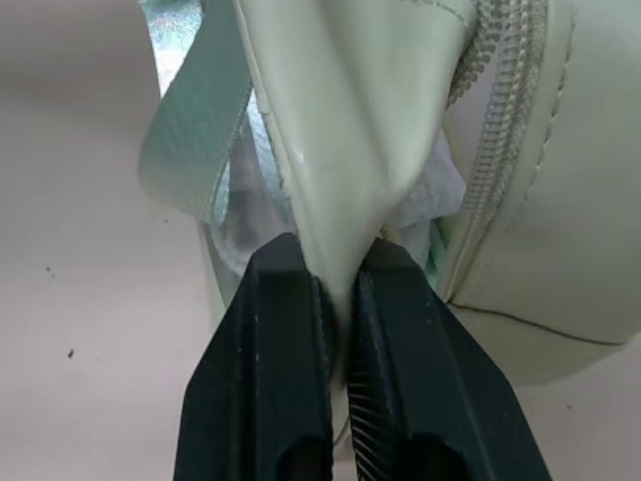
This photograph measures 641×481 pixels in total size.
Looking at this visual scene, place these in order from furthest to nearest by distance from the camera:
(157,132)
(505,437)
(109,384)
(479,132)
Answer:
(109,384)
(157,132)
(479,132)
(505,437)

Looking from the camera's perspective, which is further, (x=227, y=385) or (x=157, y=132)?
(x=157, y=132)

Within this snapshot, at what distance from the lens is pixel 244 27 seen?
0.274ft

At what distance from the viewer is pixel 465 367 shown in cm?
6.9

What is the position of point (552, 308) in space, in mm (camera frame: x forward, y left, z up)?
(116, -41, -12)

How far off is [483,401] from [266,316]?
2.4cm

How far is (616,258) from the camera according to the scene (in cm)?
10.5

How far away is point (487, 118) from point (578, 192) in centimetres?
1.9

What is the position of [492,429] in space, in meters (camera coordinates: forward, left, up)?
(0.065, -0.017, -0.019)

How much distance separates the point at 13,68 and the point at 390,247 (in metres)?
0.243

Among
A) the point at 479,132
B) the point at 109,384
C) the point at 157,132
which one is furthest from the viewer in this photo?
the point at 109,384

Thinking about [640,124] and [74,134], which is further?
[74,134]

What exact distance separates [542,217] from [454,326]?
3.1 centimetres

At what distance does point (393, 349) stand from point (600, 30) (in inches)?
2.03

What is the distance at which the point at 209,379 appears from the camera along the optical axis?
6.7 centimetres

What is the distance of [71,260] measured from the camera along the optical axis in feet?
0.740

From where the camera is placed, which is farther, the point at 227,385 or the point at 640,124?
the point at 640,124

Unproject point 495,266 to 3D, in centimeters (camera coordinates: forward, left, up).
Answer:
(10.3, -2.8, -0.4)

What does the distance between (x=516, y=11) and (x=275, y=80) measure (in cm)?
3.2

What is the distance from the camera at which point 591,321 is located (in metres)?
0.122

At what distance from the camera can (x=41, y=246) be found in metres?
0.227

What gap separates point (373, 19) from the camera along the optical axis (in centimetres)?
8.8

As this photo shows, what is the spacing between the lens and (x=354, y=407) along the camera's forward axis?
0.262 feet
